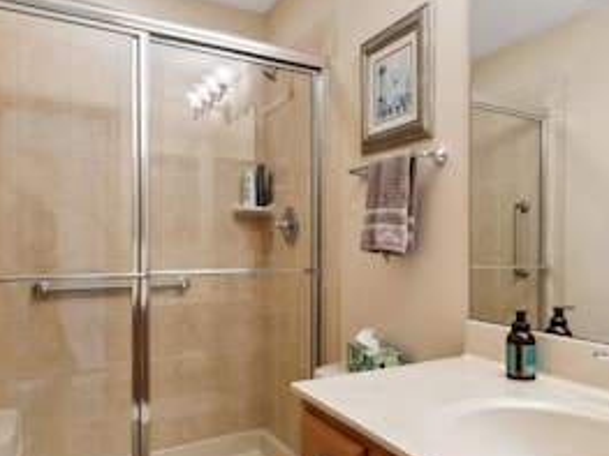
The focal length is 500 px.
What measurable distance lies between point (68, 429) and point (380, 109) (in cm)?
182

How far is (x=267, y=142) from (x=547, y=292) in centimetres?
160

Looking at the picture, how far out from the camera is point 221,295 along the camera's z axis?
2441mm

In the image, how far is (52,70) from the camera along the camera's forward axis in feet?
7.18

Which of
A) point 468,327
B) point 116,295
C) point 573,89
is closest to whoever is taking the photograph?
point 573,89

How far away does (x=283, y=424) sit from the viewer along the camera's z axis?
2335 millimetres

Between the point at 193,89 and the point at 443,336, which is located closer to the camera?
the point at 443,336

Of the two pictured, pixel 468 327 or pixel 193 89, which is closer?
pixel 468 327

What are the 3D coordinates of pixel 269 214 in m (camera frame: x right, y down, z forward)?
(-0.14, -0.06, 2.44)

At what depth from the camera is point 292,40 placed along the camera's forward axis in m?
2.39

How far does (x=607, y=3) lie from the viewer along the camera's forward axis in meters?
1.04

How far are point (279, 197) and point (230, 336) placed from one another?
2.35 ft

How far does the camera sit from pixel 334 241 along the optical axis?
2056 millimetres

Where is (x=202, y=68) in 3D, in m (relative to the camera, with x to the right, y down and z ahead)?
(-0.42, -0.70, 2.29)

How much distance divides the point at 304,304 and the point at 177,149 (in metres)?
0.92

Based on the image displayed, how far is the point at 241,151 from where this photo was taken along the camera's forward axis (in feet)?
8.15

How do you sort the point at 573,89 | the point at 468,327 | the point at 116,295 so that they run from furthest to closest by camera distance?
the point at 116,295, the point at 468,327, the point at 573,89

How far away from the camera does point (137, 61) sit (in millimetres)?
1948

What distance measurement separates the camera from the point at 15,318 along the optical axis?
7.02 feet

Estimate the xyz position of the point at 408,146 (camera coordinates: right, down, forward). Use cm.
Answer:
(35, -26, 160)

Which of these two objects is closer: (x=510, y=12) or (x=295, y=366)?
(x=510, y=12)

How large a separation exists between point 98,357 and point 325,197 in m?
1.18

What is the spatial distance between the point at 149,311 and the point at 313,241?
2.36 feet
